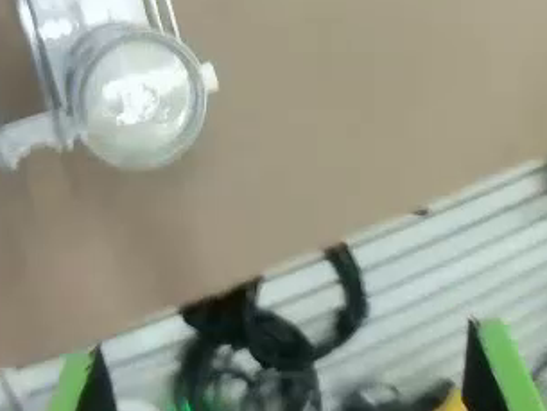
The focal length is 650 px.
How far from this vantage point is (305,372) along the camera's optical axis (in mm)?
620

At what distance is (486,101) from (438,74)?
5.2 cm

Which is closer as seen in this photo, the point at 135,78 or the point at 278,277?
the point at 135,78

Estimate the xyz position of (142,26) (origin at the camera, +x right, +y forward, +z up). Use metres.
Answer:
(-0.080, 0.380, 0.108)

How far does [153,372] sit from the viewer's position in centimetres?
59.5

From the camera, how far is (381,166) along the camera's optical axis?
0.468m

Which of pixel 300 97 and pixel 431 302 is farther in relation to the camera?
pixel 431 302

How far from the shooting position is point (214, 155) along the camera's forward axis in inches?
16.65

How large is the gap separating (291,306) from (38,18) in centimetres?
37.9

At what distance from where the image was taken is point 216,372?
59.4 centimetres

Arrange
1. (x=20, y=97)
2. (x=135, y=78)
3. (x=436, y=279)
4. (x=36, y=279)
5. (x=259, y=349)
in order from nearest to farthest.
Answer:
1. (x=135, y=78)
2. (x=20, y=97)
3. (x=36, y=279)
4. (x=259, y=349)
5. (x=436, y=279)

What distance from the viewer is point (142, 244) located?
422 millimetres

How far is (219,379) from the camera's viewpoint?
600mm

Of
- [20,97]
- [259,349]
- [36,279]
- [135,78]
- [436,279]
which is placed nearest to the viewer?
[135,78]

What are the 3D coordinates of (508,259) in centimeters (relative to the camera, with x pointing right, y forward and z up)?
(26.9, 71.6, -6.5)

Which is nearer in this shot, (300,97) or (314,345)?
(300,97)

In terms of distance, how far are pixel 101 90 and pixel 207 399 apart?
40.9 centimetres

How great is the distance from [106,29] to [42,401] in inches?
14.78

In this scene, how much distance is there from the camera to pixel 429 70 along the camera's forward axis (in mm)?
463

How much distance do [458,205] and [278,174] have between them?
299mm

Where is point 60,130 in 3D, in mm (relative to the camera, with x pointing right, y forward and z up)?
(-129, 377, 44)

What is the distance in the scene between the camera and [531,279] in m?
0.736

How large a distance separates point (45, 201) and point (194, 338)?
252mm
